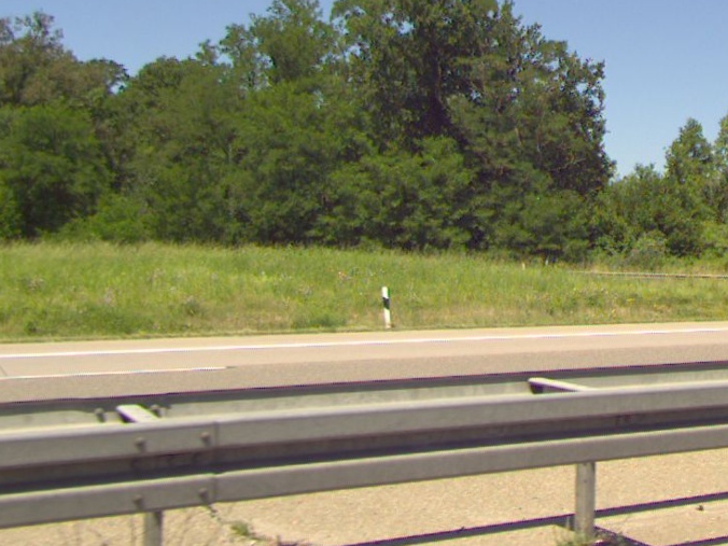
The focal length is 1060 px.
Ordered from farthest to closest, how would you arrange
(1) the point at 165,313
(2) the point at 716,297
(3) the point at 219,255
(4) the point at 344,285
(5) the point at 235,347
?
(3) the point at 219,255 → (2) the point at 716,297 → (4) the point at 344,285 → (1) the point at 165,313 → (5) the point at 235,347

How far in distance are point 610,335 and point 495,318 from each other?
617 centimetres

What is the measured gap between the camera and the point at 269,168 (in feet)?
254

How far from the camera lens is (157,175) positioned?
8083 cm

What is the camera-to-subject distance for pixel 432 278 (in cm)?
3304

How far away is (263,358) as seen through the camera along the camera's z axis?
49.0 ft

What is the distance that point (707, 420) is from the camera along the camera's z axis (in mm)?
4843

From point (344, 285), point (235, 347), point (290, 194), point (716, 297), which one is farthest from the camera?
point (290, 194)

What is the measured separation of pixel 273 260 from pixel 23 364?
1940cm

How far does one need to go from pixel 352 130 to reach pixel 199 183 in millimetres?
11845

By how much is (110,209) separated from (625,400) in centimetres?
7664

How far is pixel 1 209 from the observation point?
264ft

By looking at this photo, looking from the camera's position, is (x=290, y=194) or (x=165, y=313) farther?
(x=290, y=194)

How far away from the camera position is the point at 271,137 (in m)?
79.0

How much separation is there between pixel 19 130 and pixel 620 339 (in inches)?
2737

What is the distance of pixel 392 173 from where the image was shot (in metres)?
75.4

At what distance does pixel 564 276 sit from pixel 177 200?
49.1 metres

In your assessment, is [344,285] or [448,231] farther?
[448,231]

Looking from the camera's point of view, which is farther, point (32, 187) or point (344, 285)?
point (32, 187)

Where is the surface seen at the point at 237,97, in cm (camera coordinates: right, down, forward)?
(-923, -1272, 8145)

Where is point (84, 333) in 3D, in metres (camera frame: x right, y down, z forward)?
(-5.05, 1.04, 20.65)

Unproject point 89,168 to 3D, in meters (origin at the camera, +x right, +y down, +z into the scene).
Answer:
(-19.50, -7.37, 80.34)

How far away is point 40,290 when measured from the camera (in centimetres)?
2805
